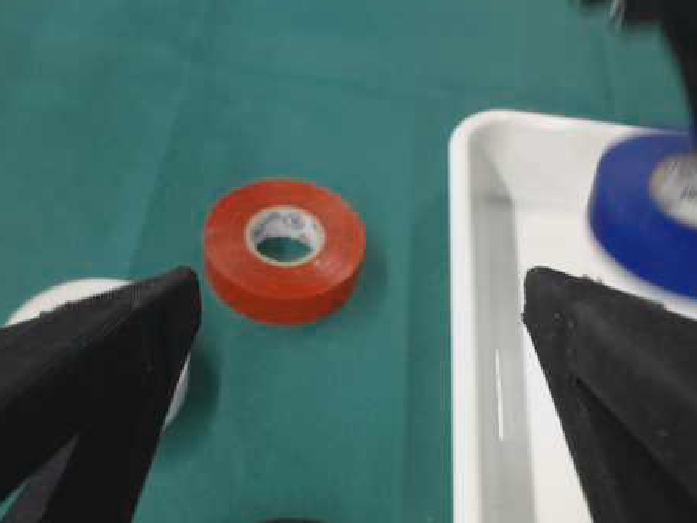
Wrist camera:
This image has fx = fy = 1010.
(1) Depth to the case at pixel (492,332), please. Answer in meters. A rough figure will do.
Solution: Maybe 0.45 m.
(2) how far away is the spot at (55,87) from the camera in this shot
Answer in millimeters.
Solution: Close to 528 mm.
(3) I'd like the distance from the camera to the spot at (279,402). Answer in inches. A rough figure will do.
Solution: Estimated at 17 in.
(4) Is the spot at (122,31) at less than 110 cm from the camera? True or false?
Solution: true
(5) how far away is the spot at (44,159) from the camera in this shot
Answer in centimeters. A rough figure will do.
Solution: Estimated at 49 cm.
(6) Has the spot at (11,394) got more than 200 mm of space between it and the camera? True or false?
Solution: false
